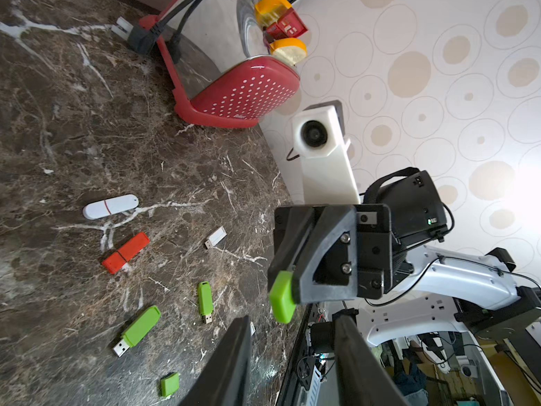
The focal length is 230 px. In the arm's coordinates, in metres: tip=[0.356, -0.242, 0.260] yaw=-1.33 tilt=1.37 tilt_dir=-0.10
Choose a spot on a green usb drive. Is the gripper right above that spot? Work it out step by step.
Green usb drive: at (281, 300)
Where the gripper would land: (35, 372)
Offset right in the picture: about 0.008 m
Offset up in the picture: about 0.015 m
Picture right, in the arm's axes = (cos(yaw), sin(yaw)) = (cos(-1.33), sin(-1.33)) = (0.238, -0.971)
Picture up, in the arm's axes = (-sin(yaw), cos(yaw)) = (0.971, 0.238)
Move = offset right * picture right + offset up * picture up = 0.008 * (0.238, -0.971) + 0.015 * (0.971, 0.238) = (0.016, -0.004) m
New position = tip + move = (0.356, -0.242) + (0.016, -0.004) = (0.372, -0.246) m
Distance to move = sqrt(0.016^2 + (-0.004)^2) = 0.016 m
Lined up (within 0.02 m)? 0.016 < 0.02, so yes
